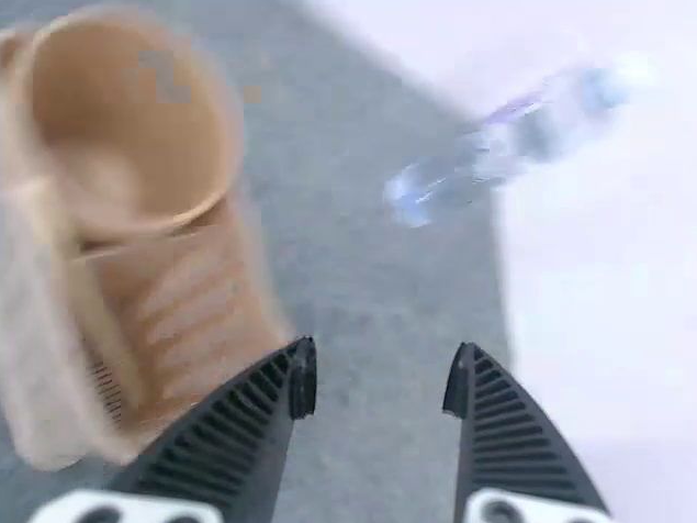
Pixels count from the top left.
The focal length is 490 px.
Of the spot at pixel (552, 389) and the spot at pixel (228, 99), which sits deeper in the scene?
The spot at pixel (552, 389)
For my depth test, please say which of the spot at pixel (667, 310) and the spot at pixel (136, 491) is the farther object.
The spot at pixel (667, 310)
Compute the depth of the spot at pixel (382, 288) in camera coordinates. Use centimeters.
About 45.6 centimetres
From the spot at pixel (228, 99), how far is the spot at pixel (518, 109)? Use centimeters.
About 23.5 centimetres
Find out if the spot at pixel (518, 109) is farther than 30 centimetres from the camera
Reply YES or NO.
YES
